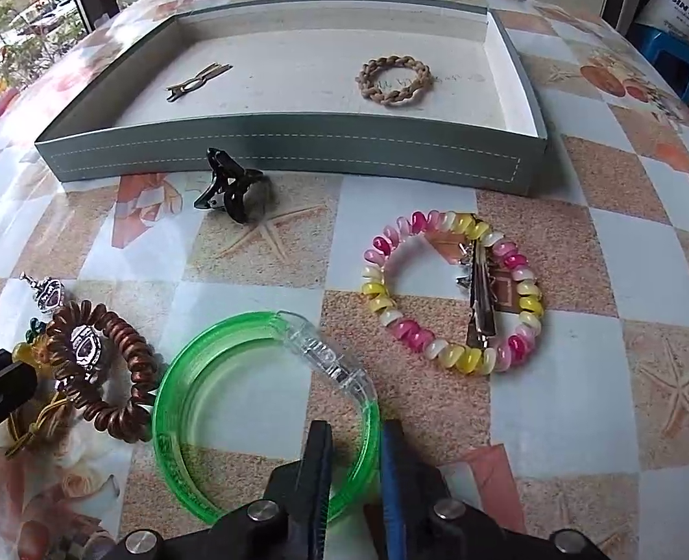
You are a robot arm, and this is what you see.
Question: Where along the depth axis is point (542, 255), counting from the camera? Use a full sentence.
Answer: The distance from the camera to point (542, 255) is 0.163m.

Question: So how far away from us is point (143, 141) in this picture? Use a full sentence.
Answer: Measured from the camera, point (143, 141) is 0.186m away.

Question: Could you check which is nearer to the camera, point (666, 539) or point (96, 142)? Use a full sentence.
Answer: For point (666, 539) versus point (96, 142), closer to the camera is point (666, 539).

